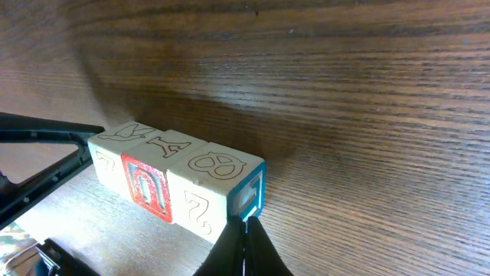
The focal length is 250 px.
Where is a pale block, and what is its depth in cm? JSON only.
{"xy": [217, 179], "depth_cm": 9.5}
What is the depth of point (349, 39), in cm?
7.5
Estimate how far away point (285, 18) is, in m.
0.083
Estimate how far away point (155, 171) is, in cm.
10.5
